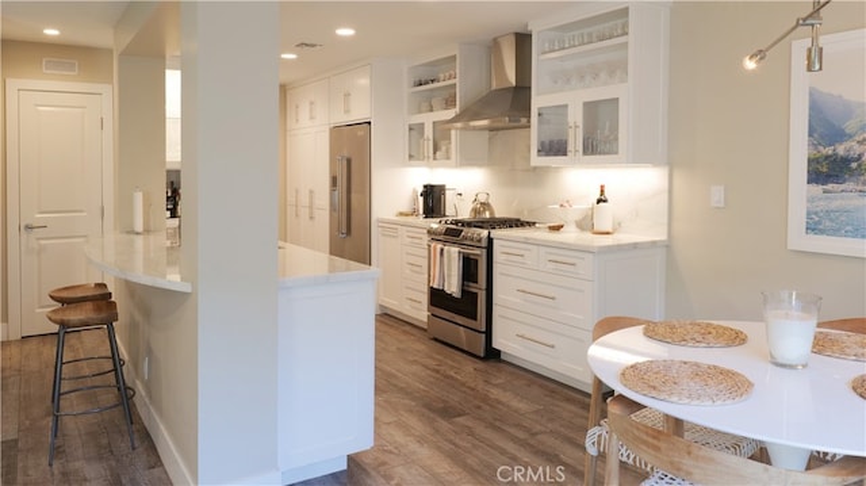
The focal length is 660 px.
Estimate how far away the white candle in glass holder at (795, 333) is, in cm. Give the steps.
Edges: (791, 290), (791, 368)
Physical size ≈ 22.1 cm
Apparent size = 368 − 290 = 78 px
Depth = focal length × physical size ÷ apparent size = 660 × 22.1 ÷ 78 = 187.0 cm
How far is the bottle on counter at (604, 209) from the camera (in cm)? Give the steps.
Edges: (602, 184), (602, 234)
Physical size ≈ 33.3 cm
Apparent size = 234 − 184 = 50 px
Depth = focal length × physical size ÷ apparent size = 660 × 33.3 ÷ 50 = 439.6 cm
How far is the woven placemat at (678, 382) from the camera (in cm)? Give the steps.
Edges: (619, 375), (753, 388)
Physical size ≈ 35.0 cm
Apparent size = √((753 − 619)² + (388 − 375)²) = 135 px
Depth = focal length × physical size ÷ apparent size = 660 × 35.0 ÷ 135 = 171.1 cm
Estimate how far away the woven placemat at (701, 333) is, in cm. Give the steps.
Edges: (643, 331), (747, 337)
Physical size ≈ 35.0 cm
Apparent size = √((747 − 643)² + (337 − 331)²) = 104 px
Depth = focal length × physical size ÷ apparent size = 660 × 35.0 ÷ 104 = 222.1 cm
